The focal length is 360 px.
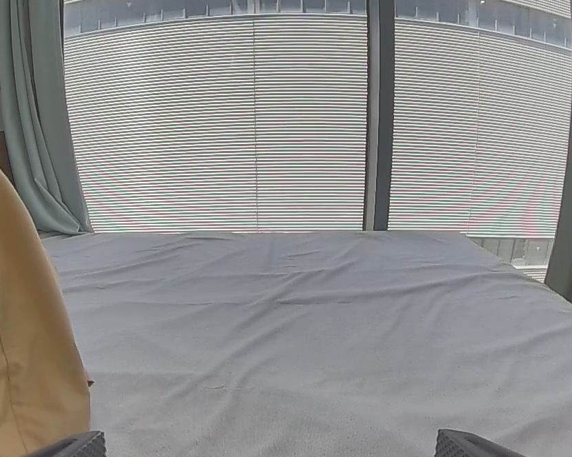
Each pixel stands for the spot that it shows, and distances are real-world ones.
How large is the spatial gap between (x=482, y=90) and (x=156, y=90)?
4.566 ft

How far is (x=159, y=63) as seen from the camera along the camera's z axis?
139.8 centimetres

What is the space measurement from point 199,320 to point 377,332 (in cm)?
36.7

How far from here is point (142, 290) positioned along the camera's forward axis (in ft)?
2.839

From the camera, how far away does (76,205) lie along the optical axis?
1.424 metres

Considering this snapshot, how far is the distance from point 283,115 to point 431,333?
112.3 centimetres

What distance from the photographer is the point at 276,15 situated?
1404 millimetres

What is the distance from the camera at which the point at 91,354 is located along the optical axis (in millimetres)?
578

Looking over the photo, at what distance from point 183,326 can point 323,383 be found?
32.0cm

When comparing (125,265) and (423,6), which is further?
(423,6)

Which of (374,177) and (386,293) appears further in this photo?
(374,177)

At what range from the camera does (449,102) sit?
1.409 metres

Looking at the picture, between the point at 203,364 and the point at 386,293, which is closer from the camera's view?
the point at 203,364

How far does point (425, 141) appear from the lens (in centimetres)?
144.3

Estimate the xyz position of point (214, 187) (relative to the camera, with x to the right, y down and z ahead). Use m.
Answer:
(-0.309, -0.183, 1.542)

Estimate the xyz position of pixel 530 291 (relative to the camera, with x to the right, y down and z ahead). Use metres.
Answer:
(0.679, 0.163, 0.873)

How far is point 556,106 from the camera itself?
4.594 feet

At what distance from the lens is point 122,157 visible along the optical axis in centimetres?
146.6

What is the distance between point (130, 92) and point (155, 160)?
0.317 meters

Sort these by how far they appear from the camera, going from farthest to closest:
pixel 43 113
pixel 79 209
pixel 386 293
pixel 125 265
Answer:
pixel 79 209
pixel 43 113
pixel 125 265
pixel 386 293

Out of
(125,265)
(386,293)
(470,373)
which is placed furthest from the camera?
(125,265)

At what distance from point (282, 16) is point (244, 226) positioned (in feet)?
3.035

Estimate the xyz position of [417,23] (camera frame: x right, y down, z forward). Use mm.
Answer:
(544, -850, 1338)
